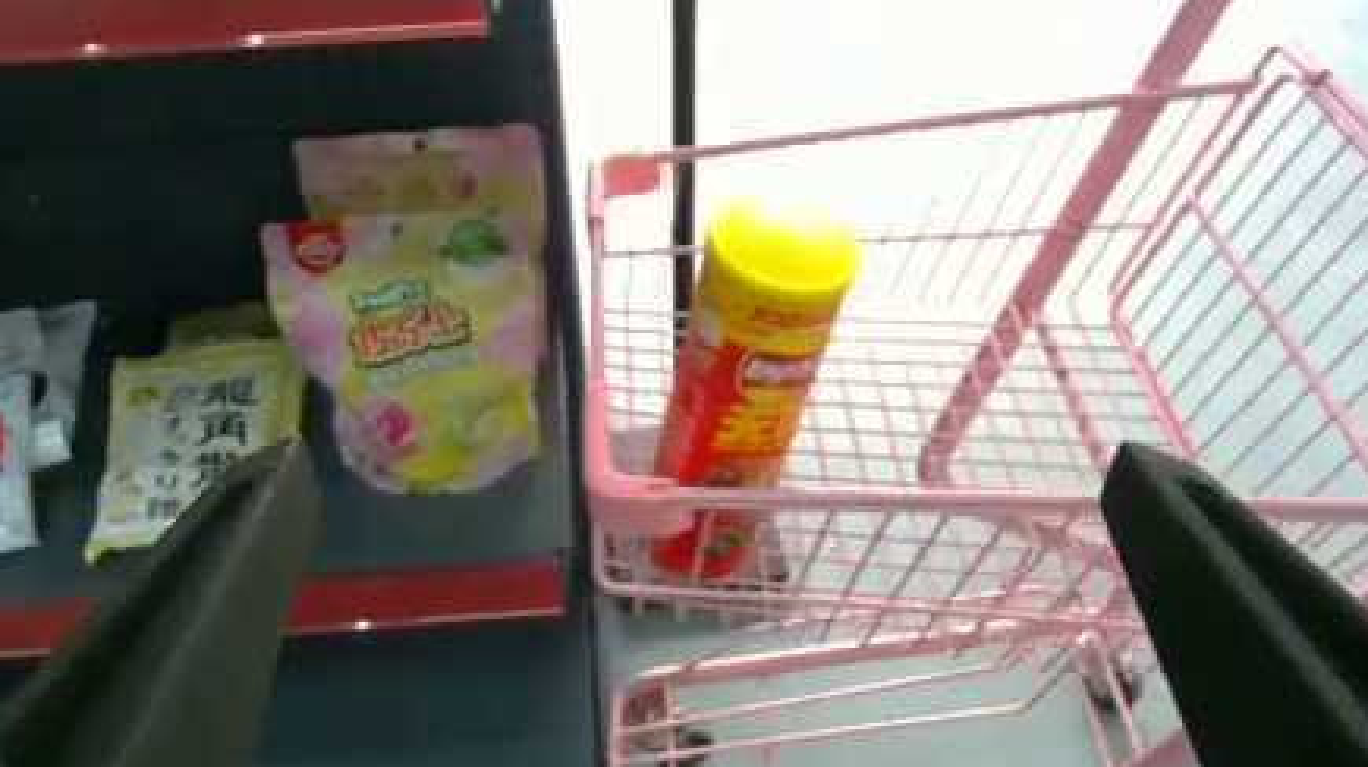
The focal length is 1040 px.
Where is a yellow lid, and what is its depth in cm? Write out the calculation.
Pixel: (787, 246)
Edges: (708, 241), (857, 263)
Size in pixels = √((857 − 708)² + (263 − 241)²) = 151 px
Actual size ≈ 6.5 cm
Distance = focal length × actual size ÷ size in pixels = 1040 × 6.5 ÷ 151 = 44.8 cm
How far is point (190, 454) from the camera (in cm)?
74.8
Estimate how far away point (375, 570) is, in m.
0.71
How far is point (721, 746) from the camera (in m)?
1.06
